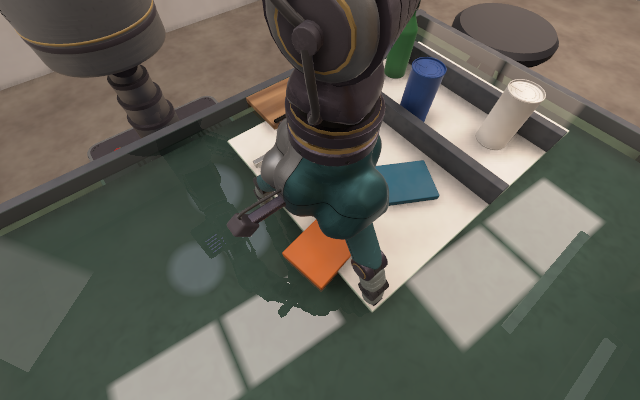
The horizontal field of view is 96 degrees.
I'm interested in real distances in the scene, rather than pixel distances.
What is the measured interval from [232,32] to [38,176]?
1.66m

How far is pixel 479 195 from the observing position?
0.56m

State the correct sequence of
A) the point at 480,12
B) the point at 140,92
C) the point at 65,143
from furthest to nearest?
the point at 65,143
the point at 480,12
the point at 140,92

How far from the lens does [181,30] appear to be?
7.657 ft

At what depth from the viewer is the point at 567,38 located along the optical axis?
7.754 ft

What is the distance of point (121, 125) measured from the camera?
5.831ft

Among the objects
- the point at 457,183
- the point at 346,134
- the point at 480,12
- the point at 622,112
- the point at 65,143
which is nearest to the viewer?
the point at 346,134

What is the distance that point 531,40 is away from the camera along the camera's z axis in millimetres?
1187

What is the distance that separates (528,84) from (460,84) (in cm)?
16.9

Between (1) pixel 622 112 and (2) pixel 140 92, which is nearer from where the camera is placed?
(2) pixel 140 92

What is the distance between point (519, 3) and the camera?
2655mm

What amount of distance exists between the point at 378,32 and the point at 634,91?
2956 mm

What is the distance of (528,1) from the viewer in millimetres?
2677

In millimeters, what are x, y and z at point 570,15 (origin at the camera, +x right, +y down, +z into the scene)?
(2219, -1635, 2557)

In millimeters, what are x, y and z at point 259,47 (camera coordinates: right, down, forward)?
(-467, -1178, 2229)

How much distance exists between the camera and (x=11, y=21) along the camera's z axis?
69.0 cm

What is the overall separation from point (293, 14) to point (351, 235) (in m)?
0.21

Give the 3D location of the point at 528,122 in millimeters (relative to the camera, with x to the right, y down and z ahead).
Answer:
(453, -168, 626)

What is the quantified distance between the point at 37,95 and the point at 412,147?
8.187 feet

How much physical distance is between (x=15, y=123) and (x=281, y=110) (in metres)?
2.11

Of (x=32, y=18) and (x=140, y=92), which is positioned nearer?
(x=32, y=18)

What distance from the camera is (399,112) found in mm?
617

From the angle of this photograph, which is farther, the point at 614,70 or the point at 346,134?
the point at 614,70
